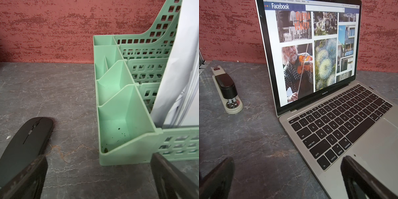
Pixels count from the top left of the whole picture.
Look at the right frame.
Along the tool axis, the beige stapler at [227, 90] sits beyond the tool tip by 13.4 centimeters.
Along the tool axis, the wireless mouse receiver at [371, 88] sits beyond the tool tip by 26.6 centimeters.
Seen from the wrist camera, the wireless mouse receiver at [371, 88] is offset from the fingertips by 26.3 centimeters to the right.
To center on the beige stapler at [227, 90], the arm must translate left.
